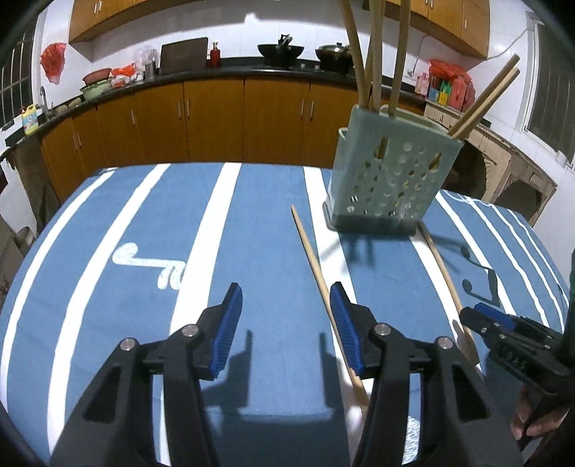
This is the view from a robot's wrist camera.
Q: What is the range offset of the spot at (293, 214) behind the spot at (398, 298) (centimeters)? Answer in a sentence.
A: The spot at (293, 214) sits deeper in the scene than the spot at (398, 298), by 7.4 cm.
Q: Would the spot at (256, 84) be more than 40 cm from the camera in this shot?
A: Yes.
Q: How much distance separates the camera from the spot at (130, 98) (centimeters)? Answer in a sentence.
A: The camera sees the spot at (130, 98) at a depth of 96.9 cm.
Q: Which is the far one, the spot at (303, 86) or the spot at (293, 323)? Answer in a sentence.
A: Of the spot at (303, 86) and the spot at (293, 323), the one with the larger depth is the spot at (303, 86).
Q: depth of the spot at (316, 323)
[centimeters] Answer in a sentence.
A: The range from the camera to the spot at (316, 323) is 17.0 cm.
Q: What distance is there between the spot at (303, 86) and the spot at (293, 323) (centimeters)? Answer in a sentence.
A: A string stretched from the spot at (303, 86) to the spot at (293, 323) would measure 129.4 cm.
